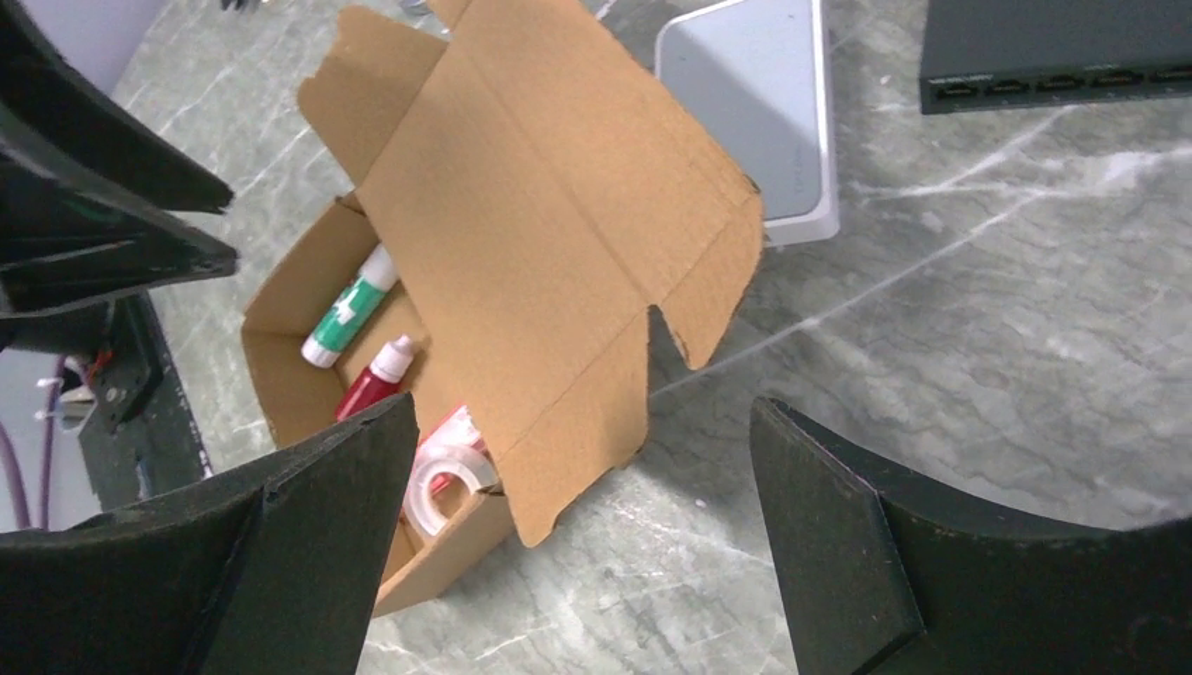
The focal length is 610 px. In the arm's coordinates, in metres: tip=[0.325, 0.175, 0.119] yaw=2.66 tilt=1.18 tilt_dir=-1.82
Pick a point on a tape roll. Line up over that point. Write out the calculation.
Tape roll: at (457, 460)
Spot straight below the gripper: (642, 423)
Error right in the picture ≈ -0.122 m
Error up in the picture ≈ -0.005 m
Picture right, in the arm's axes = (cos(yaw), sin(yaw)) = (cos(2.66), sin(2.66)) = (-0.886, 0.463)
Picture up, in the arm's axes = (-sin(yaw), cos(yaw)) = (-0.463, -0.886)
Move = error right · picture right + error up · picture up = -0.122 · (-0.886, 0.463) + (-0.005) · (-0.463, -0.886) = (0.110, -0.052) m
New position = tip + move = (0.325, 0.175) + (0.110, -0.052) = (0.435, 0.123) m
Length of the move = √(0.110² + (-0.052)²) = 0.122 m
Lined up before moving (within 0.02 m)? 0.122 ≥ 0.02, so no
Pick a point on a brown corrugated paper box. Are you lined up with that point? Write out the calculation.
Brown corrugated paper box: at (560, 210)
Spot straight below the gripper: (642, 423)
Error right in the picture ≈ -0.036 m
Error up in the picture ≈ 0.080 m
Picture right, in the arm's axes = (cos(yaw), sin(yaw)) = (cos(2.66), sin(2.66)) = (-0.886, 0.463)
Picture up, in the arm's axes = (-sin(yaw), cos(yaw)) = (-0.463, -0.886)
Move = error right · picture right + error up · picture up = -0.036 · (-0.886, 0.463) + 0.080 · (-0.463, -0.886) = (-0.005, -0.088) m
New position = tip + move = (0.325, 0.175) + (-0.005, -0.088) = (0.320, 0.087) m
Length of the move = √((-0.005)² + (-0.088)²) = 0.088 m
Lined up (within 0.02 m)? 0.088 ≥ 0.02, so no
